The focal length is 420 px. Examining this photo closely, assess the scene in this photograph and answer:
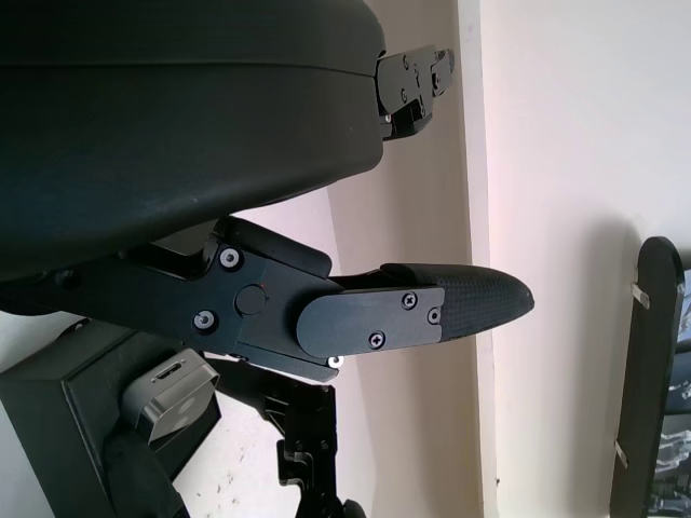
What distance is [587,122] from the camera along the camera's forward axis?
47.5cm

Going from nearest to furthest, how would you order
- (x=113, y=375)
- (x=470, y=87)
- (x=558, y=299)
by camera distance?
(x=113, y=375), (x=470, y=87), (x=558, y=299)

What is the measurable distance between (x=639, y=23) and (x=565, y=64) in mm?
80

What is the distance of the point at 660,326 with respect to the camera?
0.512m

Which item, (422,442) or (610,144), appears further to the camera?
(422,442)

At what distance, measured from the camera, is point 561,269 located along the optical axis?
0.538 m

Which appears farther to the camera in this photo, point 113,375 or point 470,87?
point 470,87

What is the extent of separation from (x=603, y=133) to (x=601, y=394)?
0.370 meters

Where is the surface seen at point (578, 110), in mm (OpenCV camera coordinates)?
(262, -163, 471)

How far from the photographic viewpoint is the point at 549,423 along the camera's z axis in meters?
0.626

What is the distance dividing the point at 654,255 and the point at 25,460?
1.982 ft

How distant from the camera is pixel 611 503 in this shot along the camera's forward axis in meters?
0.667

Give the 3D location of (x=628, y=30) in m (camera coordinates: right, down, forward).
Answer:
(0.299, -0.237, 0.442)

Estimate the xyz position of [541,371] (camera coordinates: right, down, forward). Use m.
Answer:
(0.277, 0.164, 0.594)

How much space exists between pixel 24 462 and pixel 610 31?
585 mm

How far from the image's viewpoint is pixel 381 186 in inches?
20.90

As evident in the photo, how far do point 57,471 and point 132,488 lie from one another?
0.034 meters

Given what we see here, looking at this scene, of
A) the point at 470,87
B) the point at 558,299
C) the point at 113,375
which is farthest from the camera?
the point at 558,299

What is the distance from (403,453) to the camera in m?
0.672

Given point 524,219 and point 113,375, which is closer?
point 113,375

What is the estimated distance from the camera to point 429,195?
20.17 inches

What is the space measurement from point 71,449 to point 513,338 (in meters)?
0.539

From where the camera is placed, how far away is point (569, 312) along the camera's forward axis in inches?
22.01
